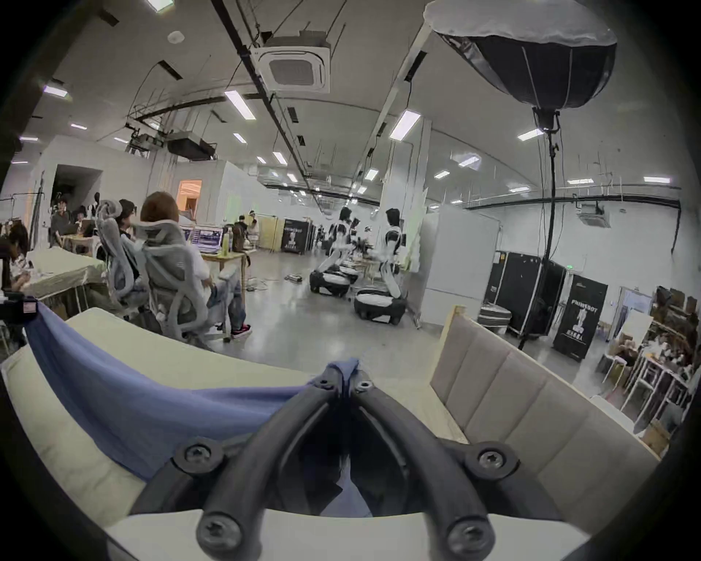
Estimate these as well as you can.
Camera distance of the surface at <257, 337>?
179.2 cm.
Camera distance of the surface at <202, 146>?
440.4 cm.
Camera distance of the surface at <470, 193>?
590.6 cm.
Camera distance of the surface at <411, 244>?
324.6 cm.
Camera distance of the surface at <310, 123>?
537.6 cm.
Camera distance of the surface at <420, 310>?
284.7 cm.
